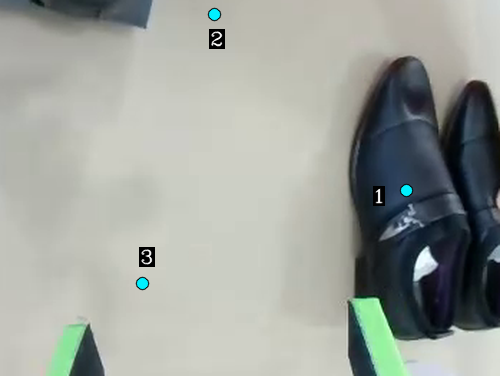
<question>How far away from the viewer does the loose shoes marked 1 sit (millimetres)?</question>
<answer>467</answer>
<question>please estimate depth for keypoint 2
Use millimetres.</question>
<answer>426</answer>
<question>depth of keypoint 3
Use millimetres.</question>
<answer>422</answer>
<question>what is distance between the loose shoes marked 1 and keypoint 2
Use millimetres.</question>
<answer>232</answer>
